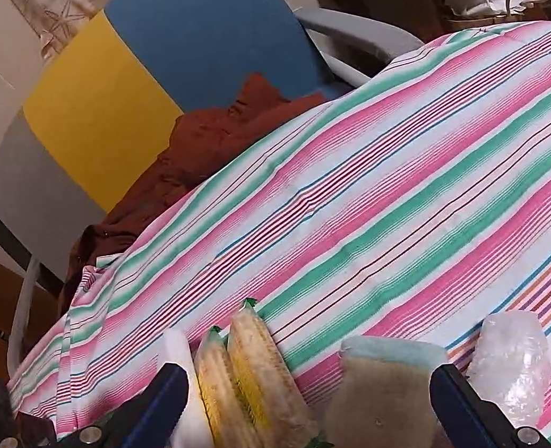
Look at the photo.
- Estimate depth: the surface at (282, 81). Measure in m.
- 0.782 metres
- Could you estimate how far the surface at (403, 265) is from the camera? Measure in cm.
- 19.5 centimetres
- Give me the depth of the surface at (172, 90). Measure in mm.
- 754 millimetres
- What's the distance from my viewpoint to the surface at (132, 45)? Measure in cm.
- 68.4 centimetres
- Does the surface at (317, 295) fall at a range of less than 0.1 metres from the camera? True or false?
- false
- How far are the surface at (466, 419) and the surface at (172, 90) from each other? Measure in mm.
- 853 millimetres
